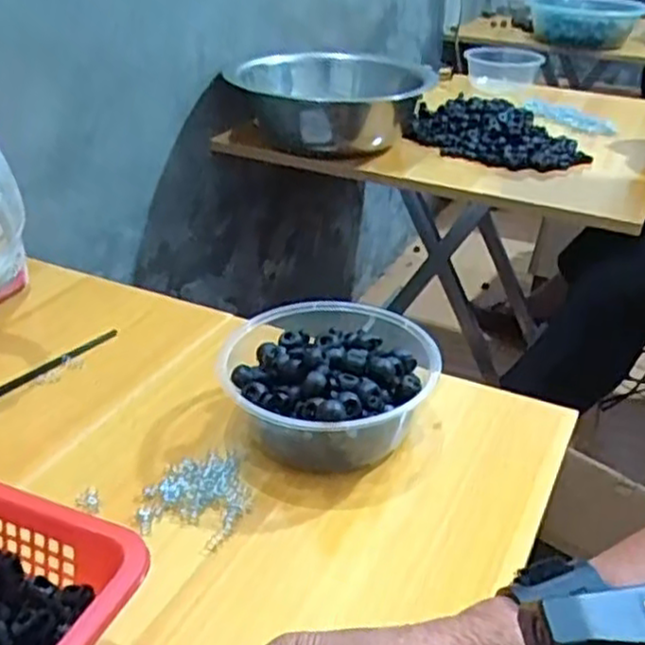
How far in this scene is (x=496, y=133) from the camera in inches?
40.06

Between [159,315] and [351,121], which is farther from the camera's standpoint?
[351,121]

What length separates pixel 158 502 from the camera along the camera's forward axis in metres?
0.440

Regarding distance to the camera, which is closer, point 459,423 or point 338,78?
point 459,423

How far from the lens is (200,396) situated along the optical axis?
1.764 ft

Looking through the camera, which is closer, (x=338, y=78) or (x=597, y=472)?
(x=597, y=472)

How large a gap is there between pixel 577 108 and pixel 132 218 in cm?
72.3

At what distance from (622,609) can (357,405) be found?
0.229 m

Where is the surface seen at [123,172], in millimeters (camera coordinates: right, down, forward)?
(-238, -179, 898)

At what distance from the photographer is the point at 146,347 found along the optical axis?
1.944 feet

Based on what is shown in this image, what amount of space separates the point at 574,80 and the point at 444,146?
4.242 ft

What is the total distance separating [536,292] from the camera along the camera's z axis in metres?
1.514

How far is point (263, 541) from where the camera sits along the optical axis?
1.383 feet

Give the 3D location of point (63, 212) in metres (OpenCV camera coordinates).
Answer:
(-0.282, -0.120, 0.821)

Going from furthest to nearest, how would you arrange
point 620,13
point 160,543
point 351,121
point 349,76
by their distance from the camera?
point 620,13 → point 349,76 → point 351,121 → point 160,543

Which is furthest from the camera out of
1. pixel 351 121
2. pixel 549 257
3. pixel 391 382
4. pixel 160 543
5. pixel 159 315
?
pixel 549 257

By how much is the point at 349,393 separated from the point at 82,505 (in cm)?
17.1

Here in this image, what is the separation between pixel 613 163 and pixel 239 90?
519mm

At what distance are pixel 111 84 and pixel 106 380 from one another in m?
0.436

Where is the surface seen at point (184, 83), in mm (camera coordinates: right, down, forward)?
(-171, -297, 935)

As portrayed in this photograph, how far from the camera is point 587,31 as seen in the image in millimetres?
1624

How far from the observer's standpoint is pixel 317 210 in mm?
1412

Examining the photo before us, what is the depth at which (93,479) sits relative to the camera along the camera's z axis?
457 mm
